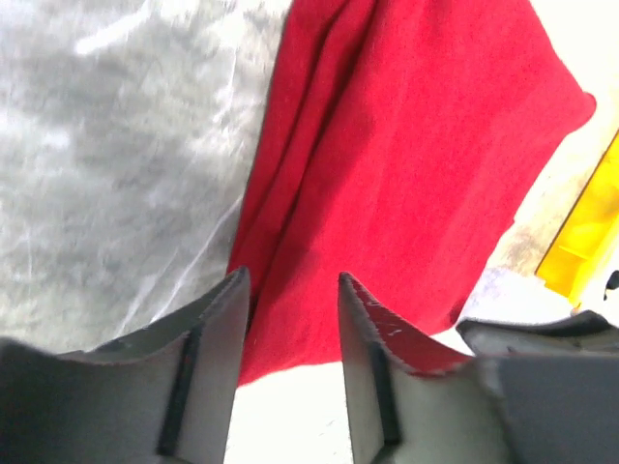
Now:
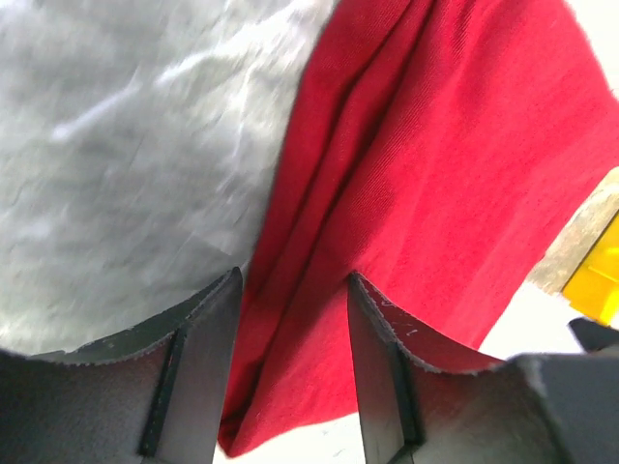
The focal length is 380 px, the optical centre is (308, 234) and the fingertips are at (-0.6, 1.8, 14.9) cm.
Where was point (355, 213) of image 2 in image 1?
[336, 151]
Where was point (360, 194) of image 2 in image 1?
[339, 133]
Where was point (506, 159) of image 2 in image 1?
[468, 109]
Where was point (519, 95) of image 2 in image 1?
[473, 44]
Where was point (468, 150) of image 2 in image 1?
[433, 95]
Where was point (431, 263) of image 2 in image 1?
[408, 211]
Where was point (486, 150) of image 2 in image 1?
[449, 97]
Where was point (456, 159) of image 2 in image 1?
[423, 103]
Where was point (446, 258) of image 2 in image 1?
[421, 207]
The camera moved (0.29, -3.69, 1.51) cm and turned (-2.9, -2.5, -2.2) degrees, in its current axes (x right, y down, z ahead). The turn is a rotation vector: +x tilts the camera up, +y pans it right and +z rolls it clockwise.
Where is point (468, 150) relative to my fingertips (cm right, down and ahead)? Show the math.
In image 1: (433, 95)
Lens distortion: small
With the camera's turn undone = (433, 95) rotated by (2.9, 2.5, 2.2) degrees = (460, 76)
Shift in y = 76 - 150 = -74 px
Pixels from centre = 76 - 234 = -158 px
Depth = (focal length * move down - pixels from centre * move ahead) / shift = (380 * (-3.69) - (-158) * 1.51) / (-74) = (-1402.2 - (-238.58)) / (-74) = -1163.62 / (-74) = 15.7 cm
Right of the camera = (x - centre x) * depth / focal length = (468 - 308) * 15.7 / 380 = 6.6 cm
Down from the camera = (y - centre y) * depth / focal length = (150 - 234) * 15.7 / 380 = -3.5 cm
From the fingertips = (right, down, depth) - fingertips = (6.6, -3.5, 15.7) - (-0.6, 1.8, 14.9) = (7.2, -5.3, 0.8) cm
Is that point where the fingertips would close? no
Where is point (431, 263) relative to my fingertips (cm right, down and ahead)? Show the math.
In image 1: (408, 211)
Lens distortion: small
With the camera's turn undone = (408, 211) rotated by (2.9, 2.5, 2.2) degrees = (428, 195)
Shift in y = 195 - 263 = -68 px
Pixels from centre = 195 - 234 = -39 px
Depth = (focal length * move down - pixels from centre * move ahead) / shift = (380 * (-3.69) - (-39) * 1.51) / (-68) = (-1402.2 - (-58.89)) / (-68) = -1343.31 / (-68) = 19.8 cm
Right of the camera = (x - centre x) * depth / focal length = (431 - 308) * 19.8 / 380 = 6.4 cm
Down from the camera = (y - centre y) * depth / focal length = (263 - 234) * 19.8 / 380 = 1.5 cm
From the fingertips = (right, down, depth) - fingertips = (6.4, 1.5, 19.8) - (-0.6, 1.8, 14.9) = (7.0, -0.3, 4.9) cm
Is that point where the fingertips would close? no
